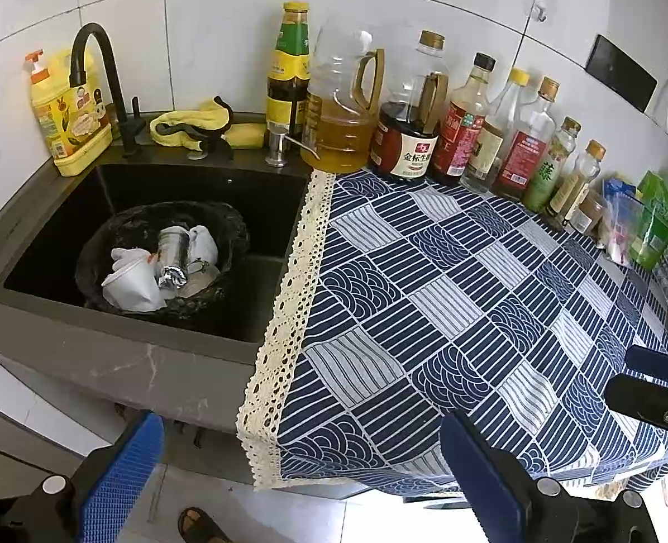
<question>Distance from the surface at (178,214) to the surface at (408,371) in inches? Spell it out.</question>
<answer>eighteen inches</answer>
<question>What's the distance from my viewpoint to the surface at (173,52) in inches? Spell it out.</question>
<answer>nineteen inches</answer>
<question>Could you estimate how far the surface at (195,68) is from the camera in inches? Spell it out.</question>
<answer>twenty inches</answer>
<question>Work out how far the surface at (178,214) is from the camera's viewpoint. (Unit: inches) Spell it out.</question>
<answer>twenty-two inches</answer>
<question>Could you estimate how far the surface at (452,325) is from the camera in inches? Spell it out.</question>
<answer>fifteen inches</answer>
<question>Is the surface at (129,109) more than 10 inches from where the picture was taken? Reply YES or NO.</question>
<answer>YES</answer>
